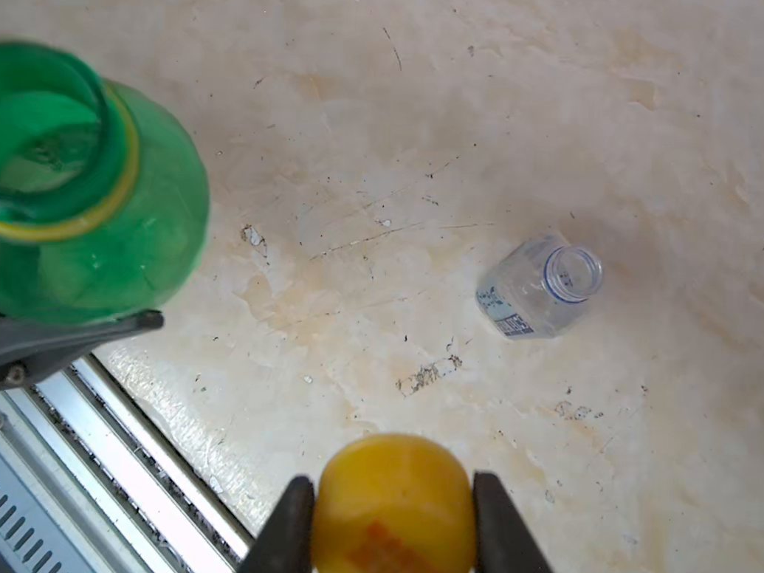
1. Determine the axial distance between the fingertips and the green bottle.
about 0.035 meters
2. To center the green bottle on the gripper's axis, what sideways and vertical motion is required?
left 0.072 meters / up 0.047 meters
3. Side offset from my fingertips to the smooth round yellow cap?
left 0.001 meters
